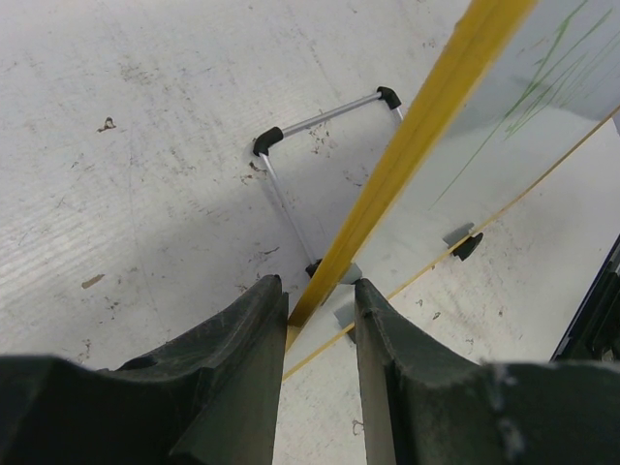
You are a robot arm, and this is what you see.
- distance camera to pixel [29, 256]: 23 centimeters
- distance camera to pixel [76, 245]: 24 centimeters
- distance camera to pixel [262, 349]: 10 centimeters
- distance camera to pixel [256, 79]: 31 centimeters
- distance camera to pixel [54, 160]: 24 centimeters
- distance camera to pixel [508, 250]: 44 centimeters
